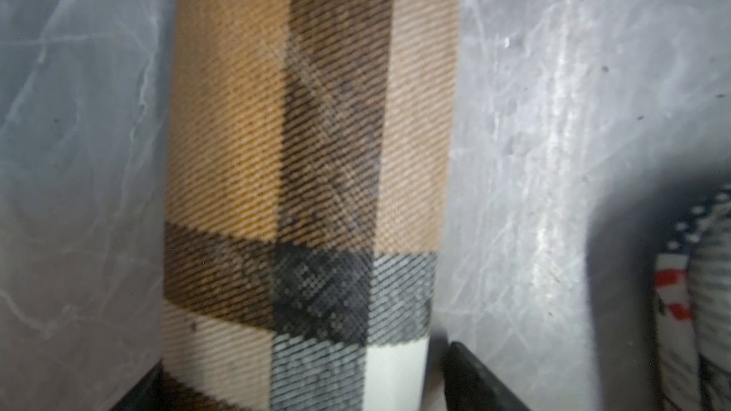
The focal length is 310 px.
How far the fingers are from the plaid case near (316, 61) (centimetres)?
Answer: Roughly 8.2 centimetres.
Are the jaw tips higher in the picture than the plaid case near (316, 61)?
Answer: No.
